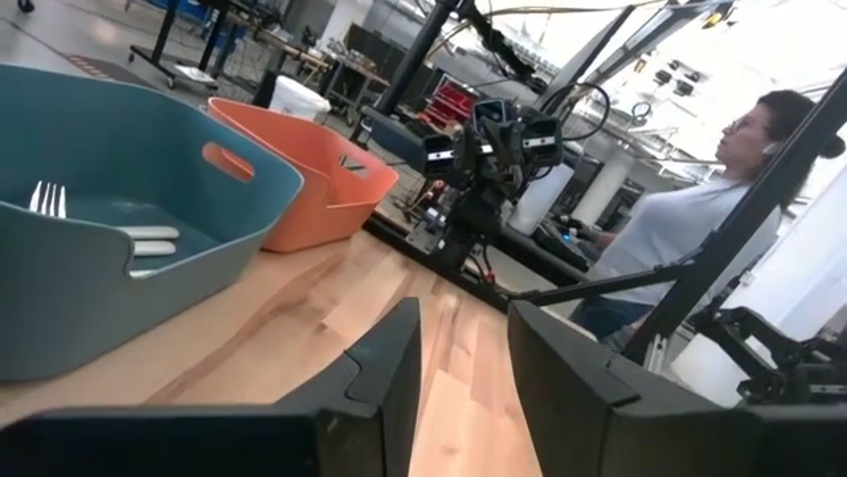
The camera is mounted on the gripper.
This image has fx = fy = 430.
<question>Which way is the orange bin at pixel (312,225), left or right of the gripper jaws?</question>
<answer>Left</answer>
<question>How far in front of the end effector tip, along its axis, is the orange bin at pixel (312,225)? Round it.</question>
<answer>0.40 meters</answer>
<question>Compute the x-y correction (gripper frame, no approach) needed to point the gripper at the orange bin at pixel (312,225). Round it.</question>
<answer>Left by 0.15 meters / down by 0.10 meters</answer>
